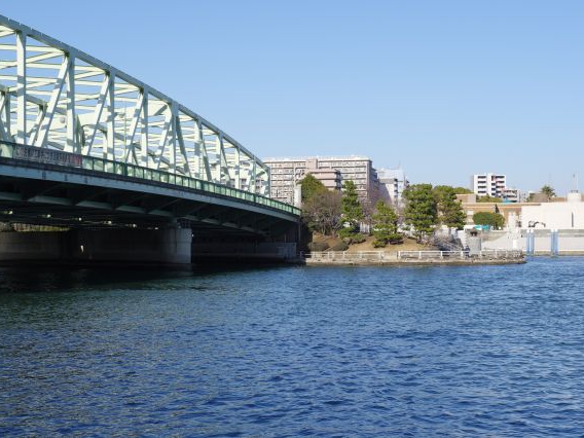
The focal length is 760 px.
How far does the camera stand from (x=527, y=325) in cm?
4297

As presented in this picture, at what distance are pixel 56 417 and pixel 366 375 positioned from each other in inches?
450

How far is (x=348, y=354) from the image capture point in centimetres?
3284

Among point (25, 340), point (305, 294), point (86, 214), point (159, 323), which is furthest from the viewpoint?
point (86, 214)

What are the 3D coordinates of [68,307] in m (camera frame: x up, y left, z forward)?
(-5.89, 14.81, 50.28)

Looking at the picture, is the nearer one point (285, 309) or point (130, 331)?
point (130, 331)

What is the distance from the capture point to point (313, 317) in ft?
152

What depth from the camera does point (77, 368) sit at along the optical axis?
2912 cm

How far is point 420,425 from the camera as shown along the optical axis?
21953mm

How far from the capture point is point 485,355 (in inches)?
1294

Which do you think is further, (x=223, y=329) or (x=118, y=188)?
(x=118, y=188)

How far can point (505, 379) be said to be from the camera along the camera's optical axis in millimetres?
27875

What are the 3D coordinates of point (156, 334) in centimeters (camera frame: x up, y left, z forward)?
(-580, 678, 3809)

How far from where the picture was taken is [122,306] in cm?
5103

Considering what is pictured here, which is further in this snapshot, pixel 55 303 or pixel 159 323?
pixel 55 303

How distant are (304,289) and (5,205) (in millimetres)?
26259

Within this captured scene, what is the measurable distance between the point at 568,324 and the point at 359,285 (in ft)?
101

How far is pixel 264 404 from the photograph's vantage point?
24.1m

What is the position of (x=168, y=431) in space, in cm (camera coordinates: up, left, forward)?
(-592, 345, 2117)

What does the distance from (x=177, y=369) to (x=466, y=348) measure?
44.4 ft

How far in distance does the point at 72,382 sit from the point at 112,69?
55020 mm

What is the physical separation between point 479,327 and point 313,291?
25231 mm

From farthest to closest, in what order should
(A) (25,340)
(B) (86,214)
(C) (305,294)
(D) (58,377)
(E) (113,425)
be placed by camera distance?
(B) (86,214) > (C) (305,294) > (A) (25,340) > (D) (58,377) > (E) (113,425)
